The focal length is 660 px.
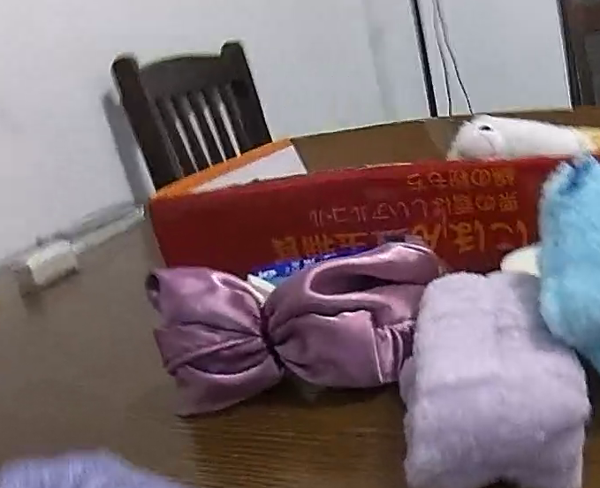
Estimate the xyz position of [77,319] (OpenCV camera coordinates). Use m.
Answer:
(-0.162, 0.048, 0.458)

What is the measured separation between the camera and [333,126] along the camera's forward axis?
71.32 inches

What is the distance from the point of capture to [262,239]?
0.403 metres

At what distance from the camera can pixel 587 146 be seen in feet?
1.040

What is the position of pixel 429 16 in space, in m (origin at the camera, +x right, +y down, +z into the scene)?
(0.368, -0.714, 1.914)

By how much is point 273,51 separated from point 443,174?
1290 millimetres

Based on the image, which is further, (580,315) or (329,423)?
(329,423)

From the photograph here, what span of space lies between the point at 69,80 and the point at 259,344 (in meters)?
0.862

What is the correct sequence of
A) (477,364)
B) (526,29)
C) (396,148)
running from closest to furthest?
(477,364), (396,148), (526,29)

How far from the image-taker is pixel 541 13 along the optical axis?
71.87 inches

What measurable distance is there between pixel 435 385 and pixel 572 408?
0.040m

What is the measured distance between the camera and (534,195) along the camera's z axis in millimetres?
327

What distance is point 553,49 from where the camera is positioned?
6.050 ft

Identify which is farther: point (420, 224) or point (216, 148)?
point (216, 148)

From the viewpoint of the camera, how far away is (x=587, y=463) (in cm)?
17.9

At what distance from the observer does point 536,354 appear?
18.2 centimetres

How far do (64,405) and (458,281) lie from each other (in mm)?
207

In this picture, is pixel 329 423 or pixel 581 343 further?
pixel 329 423

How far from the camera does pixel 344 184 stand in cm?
36.9

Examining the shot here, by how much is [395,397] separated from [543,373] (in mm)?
82

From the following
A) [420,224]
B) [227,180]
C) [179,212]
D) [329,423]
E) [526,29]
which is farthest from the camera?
[526,29]

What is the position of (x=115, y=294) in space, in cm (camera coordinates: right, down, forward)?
(-14.2, 3.4, 49.4)

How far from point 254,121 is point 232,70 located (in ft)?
0.383
